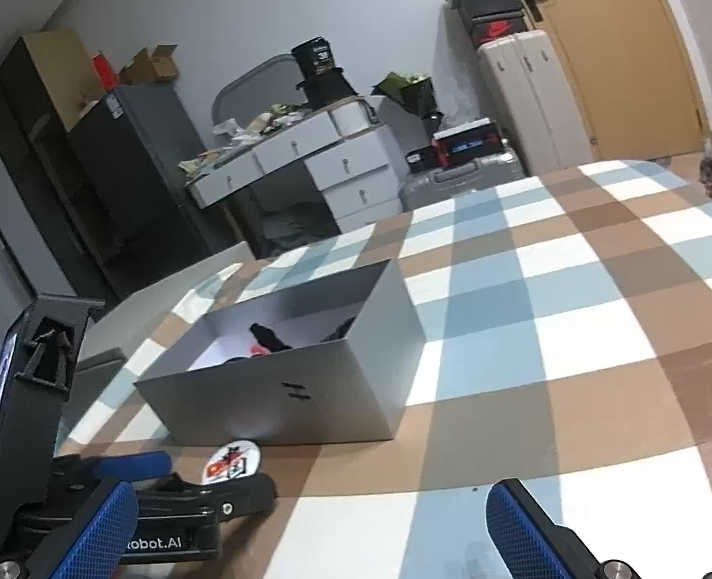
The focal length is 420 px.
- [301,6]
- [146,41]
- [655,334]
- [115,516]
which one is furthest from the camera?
[146,41]

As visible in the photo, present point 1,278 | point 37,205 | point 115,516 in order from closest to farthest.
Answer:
point 115,516, point 37,205, point 1,278

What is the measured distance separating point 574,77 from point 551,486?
2.23 metres

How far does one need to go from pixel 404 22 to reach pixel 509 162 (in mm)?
1044

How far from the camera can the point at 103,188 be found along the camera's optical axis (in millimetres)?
2039

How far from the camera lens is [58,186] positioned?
2.19 m

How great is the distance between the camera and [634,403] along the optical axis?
6.29 inches

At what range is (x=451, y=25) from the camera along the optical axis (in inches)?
69.66

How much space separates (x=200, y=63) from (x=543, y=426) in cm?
258.6

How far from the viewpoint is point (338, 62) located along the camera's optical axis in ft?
6.49

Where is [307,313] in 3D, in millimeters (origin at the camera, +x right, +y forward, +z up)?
(-36, 310, -18)

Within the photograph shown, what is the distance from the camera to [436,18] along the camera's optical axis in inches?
69.58

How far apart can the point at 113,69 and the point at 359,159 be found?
6.232ft

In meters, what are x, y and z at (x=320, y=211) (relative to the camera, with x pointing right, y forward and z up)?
(-0.176, 2.144, 0.407)

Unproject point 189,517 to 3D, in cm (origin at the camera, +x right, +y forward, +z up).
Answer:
(-6.4, 13.6, -8.7)

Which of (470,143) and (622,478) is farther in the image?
(470,143)

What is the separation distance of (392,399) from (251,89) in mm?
2254

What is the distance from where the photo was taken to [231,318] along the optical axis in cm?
33.5

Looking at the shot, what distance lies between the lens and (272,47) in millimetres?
2001

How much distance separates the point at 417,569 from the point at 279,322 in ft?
0.73

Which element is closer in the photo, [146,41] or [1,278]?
[146,41]

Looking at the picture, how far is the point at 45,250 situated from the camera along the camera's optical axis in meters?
2.44

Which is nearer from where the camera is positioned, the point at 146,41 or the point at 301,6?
the point at 301,6
